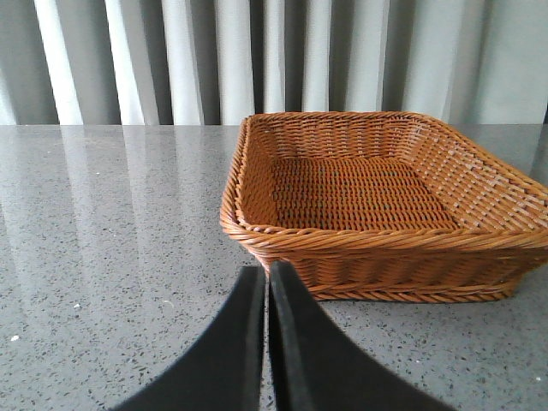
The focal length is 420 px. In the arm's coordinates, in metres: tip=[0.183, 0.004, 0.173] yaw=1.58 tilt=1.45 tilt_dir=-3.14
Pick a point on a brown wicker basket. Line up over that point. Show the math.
Brown wicker basket: at (385, 205)
Spot straight below the gripper: below the picture
Gap right in the picture ≈ 0.127 m
Gap up in the picture ≈ 0.285 m
Picture right, in the arm's axes = (cos(yaw), sin(yaw)) = (cos(1.58), sin(1.58)) = (-0.009, 1.000)
Picture up, in the arm's axes = (-sin(yaw), cos(yaw)) = (-1.000, -0.009)
Move = gap right × picture right + gap up × picture up = 0.127 × (-0.009, 1.000) + 0.285 × (-1.000, -0.009) = (-0.286, 0.124) m
Goal = tip + move = (0.183, 0.004) + (-0.286, 0.124) = (-0.103, 0.128) m
Distance to move = √((-0.286)² + 0.124²) = 0.312 m
Already lined up (within 0.02 m)? 0.312 ≥ 0.02, so no
